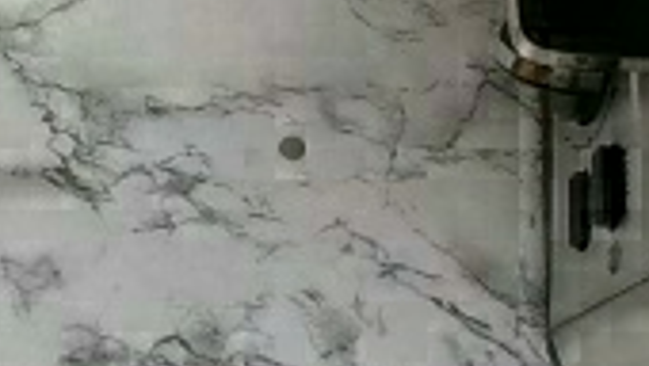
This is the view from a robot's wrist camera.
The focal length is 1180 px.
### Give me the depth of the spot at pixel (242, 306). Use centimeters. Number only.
26.5

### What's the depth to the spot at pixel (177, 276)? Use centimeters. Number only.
26.5

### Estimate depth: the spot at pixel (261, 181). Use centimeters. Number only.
27.4

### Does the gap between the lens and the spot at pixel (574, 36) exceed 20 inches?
nope

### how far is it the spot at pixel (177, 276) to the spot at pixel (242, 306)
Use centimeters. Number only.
1.6

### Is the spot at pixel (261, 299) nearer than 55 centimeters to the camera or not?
yep

